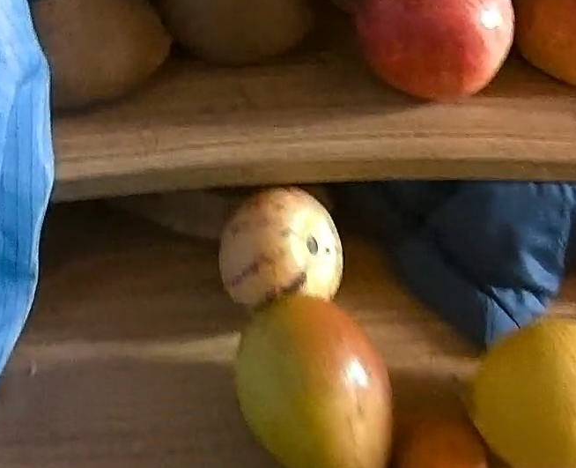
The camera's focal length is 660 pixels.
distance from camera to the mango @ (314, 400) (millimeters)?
200 millimeters
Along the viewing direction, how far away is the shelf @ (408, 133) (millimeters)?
245 millimeters
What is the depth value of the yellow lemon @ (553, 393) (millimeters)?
199 millimeters
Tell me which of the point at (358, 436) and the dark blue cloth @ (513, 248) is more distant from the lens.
The dark blue cloth @ (513, 248)
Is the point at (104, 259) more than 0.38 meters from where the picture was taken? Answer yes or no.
No
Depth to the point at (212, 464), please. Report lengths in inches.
9.0 inches
